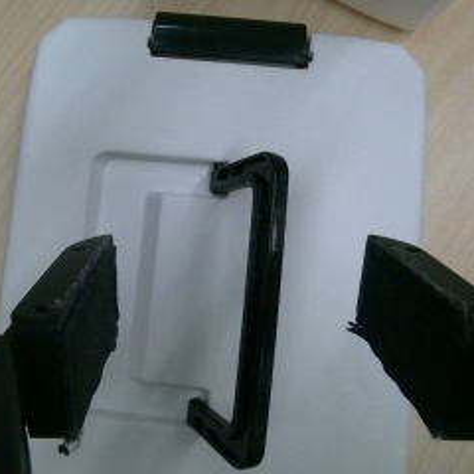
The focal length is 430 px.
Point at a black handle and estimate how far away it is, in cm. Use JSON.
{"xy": [257, 172], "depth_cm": 15.0}
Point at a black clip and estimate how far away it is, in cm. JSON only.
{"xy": [194, 36], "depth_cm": 18.5}
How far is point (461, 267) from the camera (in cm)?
20.4
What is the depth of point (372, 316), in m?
0.100
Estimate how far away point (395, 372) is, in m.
0.089
